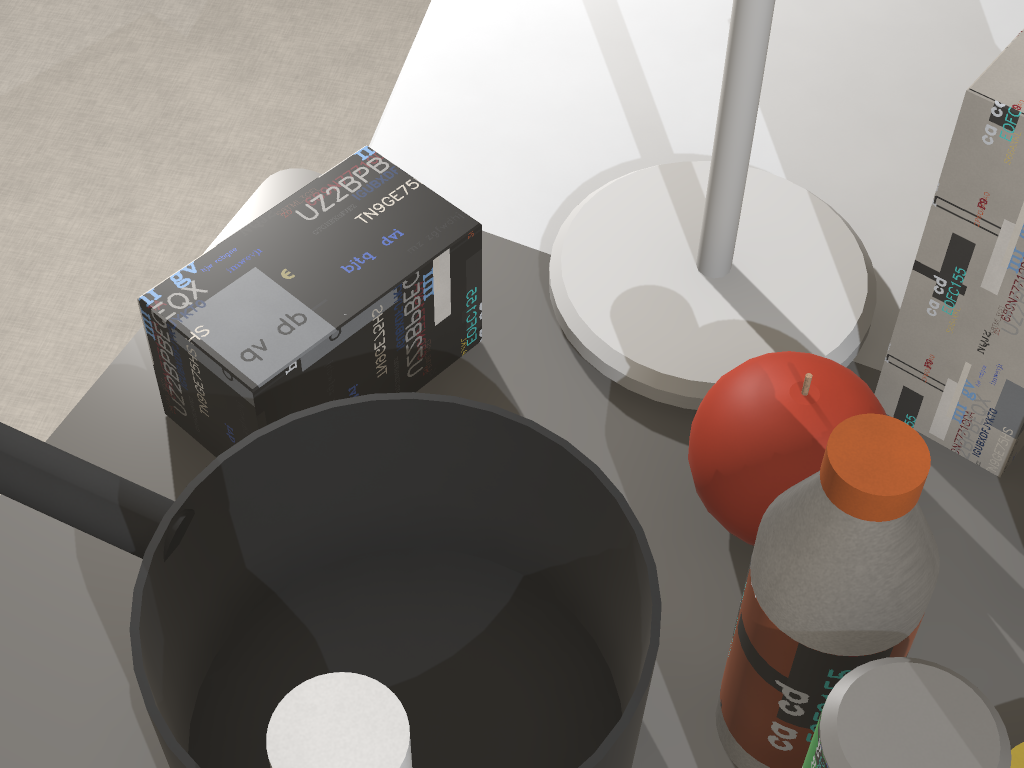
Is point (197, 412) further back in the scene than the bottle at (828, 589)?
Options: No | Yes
Yes
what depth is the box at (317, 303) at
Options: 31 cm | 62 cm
62 cm
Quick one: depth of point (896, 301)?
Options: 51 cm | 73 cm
73 cm
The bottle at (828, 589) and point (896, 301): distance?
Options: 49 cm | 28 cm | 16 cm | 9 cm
28 cm
